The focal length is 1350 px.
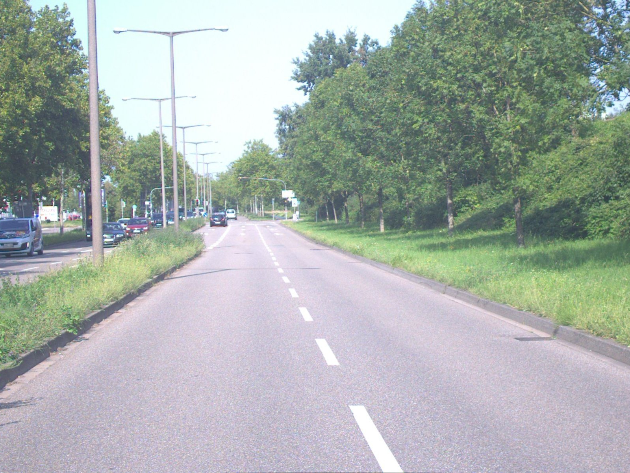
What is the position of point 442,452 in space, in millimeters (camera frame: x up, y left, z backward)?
(-1422, -849, -8947)

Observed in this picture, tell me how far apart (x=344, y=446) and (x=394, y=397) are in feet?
8.34

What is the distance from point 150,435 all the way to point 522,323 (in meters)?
10.8

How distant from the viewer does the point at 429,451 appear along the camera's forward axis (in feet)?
29.1

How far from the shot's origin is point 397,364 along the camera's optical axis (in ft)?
46.7

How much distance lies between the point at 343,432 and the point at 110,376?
4016 millimetres

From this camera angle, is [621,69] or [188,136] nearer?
[621,69]

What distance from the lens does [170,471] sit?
27.5 feet

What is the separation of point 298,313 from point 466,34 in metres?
19.7

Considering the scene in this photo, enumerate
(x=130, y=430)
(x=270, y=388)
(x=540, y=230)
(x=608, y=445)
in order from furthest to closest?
1. (x=540, y=230)
2. (x=270, y=388)
3. (x=130, y=430)
4. (x=608, y=445)

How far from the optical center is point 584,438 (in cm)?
952

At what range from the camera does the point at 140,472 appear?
27.2 ft

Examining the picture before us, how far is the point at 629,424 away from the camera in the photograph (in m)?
10.1

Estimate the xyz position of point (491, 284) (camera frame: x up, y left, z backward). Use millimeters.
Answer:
(-874, -3245, -24808)

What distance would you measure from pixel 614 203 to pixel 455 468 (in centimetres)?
3642

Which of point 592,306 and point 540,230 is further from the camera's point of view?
point 540,230

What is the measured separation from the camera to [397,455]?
8.76 metres

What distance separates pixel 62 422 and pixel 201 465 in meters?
2.17

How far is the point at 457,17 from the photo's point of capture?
1539 inches

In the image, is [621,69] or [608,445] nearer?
[608,445]

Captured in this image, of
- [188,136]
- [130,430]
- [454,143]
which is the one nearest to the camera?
[130,430]

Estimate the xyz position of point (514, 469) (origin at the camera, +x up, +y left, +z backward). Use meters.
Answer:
(-1.43, -1.24, -8.35)

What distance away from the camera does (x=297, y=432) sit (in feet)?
32.0
